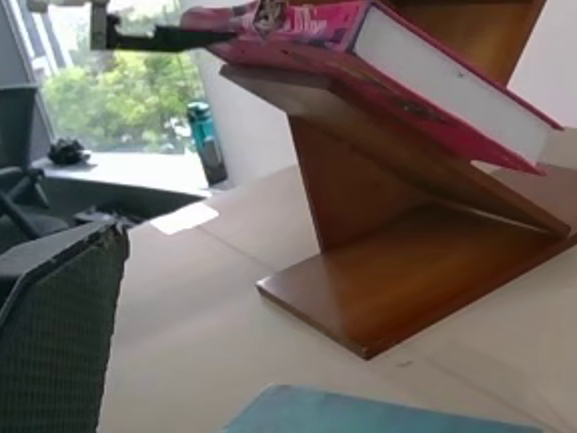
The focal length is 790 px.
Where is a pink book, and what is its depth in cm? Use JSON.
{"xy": [355, 41], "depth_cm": 37.3}
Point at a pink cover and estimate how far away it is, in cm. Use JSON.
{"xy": [289, 39], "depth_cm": 40.5}
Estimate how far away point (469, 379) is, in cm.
43.8
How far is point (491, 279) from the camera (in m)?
0.525
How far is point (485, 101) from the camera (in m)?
0.414
